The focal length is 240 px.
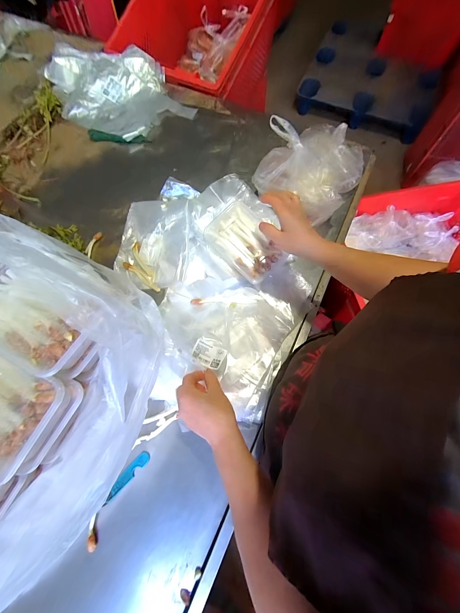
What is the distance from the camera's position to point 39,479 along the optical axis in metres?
0.27

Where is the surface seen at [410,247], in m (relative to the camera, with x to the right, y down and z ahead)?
(0.692, -0.226, 0.913)

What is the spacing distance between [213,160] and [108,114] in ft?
1.14

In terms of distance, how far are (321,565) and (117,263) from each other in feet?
1.82

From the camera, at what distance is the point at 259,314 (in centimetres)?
47.5

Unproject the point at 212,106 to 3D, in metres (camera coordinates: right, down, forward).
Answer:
(-0.055, -0.617, 0.736)

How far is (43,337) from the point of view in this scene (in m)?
0.29

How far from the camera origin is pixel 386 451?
0.15 metres

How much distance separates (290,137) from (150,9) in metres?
1.17

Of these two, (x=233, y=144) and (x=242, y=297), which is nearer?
(x=242, y=297)

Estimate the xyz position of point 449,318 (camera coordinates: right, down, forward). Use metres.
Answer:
(0.155, 0.009, 0.168)

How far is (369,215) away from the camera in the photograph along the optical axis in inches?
33.69

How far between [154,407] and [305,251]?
38.4 cm

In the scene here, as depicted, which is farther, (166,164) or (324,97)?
(324,97)

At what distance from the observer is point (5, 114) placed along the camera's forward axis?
2.275ft

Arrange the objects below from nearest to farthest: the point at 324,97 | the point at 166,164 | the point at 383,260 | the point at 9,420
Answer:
the point at 9,420 < the point at 383,260 < the point at 166,164 < the point at 324,97

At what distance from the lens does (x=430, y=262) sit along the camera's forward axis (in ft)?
1.11

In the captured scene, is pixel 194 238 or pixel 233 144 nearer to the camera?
pixel 194 238

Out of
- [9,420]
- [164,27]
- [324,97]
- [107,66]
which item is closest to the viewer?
[9,420]

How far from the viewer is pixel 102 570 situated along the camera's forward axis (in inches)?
14.26

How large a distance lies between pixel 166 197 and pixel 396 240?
33.01 inches

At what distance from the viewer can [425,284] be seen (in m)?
0.20

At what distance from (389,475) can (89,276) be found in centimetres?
36.8
